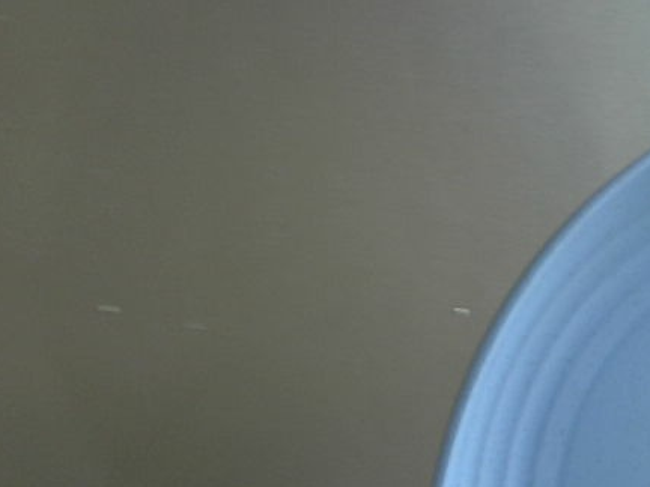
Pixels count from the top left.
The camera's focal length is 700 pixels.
Input: Work out how far the point at (354, 251) is from the camera's viewpoint. A rough figure will do.
Output: 0.24 m.
Input: What depth would a depth sensor at the camera report for the point at (545, 480)? A rough figure will do.
Output: 0.17 m.
Input: I want to know how far the point at (425, 387) is from the camera. A rough figure will do.
Output: 0.26 m.
Input: Guess how far the point at (154, 197) is from the lens. A rough figure will do.
Output: 0.22 m.
Input: depth from camera for the point at (537, 131)
A rough figure will do.
Output: 0.26 m.
Input: Does the gap between the lens and the point at (379, 119) exceed 0.5 m?
Output: Nope.
Input: From where this photo was taken, how far away is the point at (578, 65)? A rough figure will do.
Output: 0.27 m.
